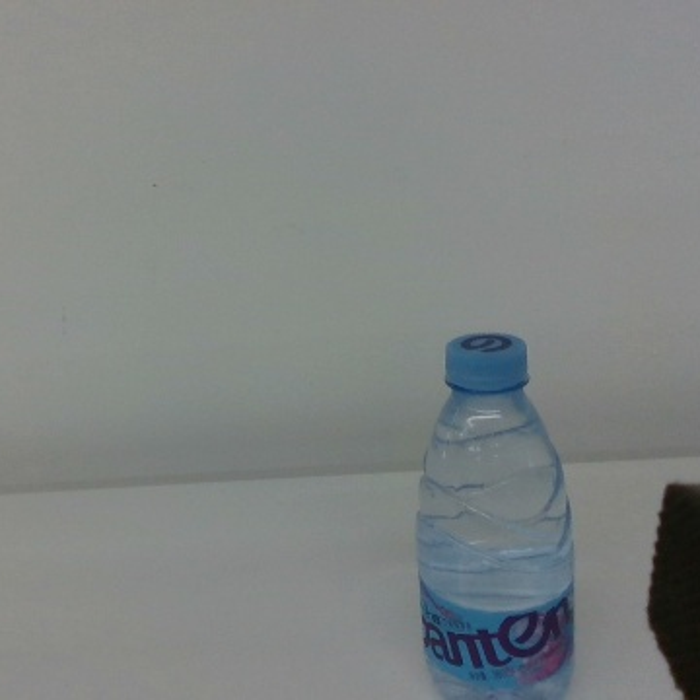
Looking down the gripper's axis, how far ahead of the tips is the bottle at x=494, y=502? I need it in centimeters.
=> 20.1 centimeters
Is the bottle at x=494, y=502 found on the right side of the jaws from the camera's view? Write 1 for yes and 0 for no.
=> 1
